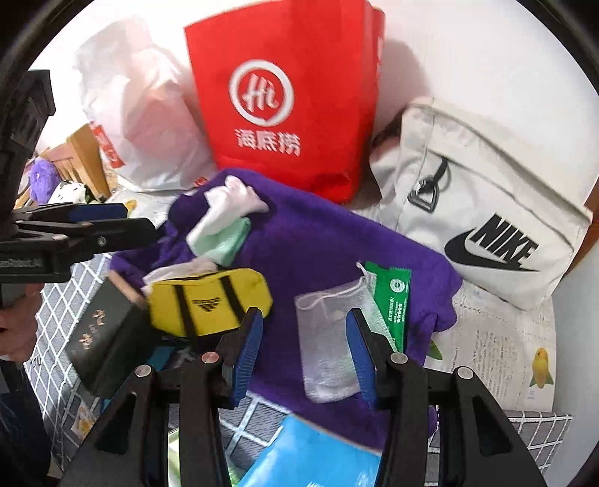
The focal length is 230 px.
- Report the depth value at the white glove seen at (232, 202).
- about 26.1 cm
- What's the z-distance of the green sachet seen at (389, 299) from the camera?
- about 22.8 cm
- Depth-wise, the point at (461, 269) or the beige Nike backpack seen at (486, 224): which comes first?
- the beige Nike backpack seen at (486, 224)
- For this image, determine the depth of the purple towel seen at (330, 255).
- about 26.5 cm
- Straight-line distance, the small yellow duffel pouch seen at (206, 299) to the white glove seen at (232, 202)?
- about 12.5 cm
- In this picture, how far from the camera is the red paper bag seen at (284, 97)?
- about 20.8 cm
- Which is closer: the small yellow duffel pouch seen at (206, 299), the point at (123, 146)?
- the small yellow duffel pouch seen at (206, 299)
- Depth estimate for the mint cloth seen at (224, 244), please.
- about 26.6 cm
